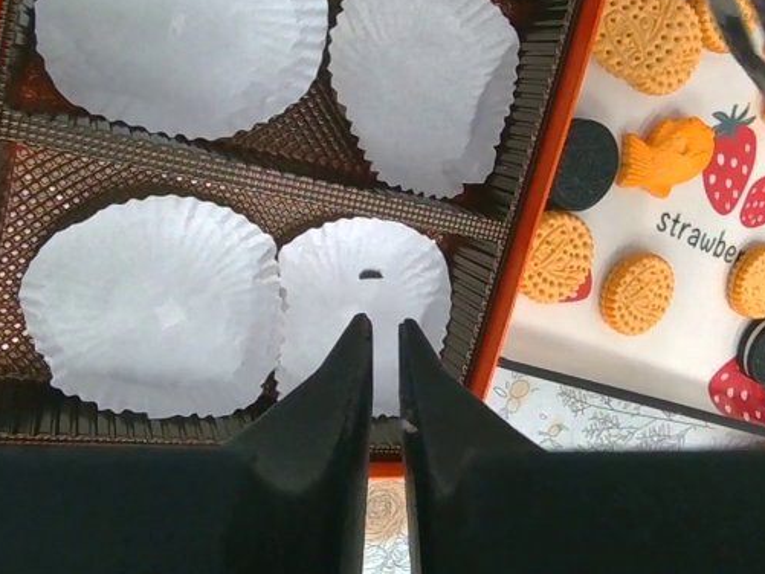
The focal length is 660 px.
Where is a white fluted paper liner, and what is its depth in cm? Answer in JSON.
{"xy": [153, 281], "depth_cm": 26.0}
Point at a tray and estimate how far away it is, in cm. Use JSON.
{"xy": [19, 194], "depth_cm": 23.0}
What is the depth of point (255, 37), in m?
0.251
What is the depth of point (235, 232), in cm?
26.4
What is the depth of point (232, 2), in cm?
24.5
